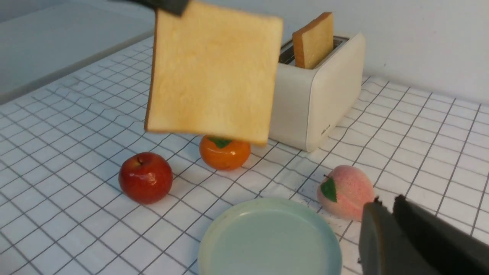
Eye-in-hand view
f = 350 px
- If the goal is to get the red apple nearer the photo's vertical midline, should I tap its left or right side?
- left
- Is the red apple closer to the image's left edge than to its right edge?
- yes
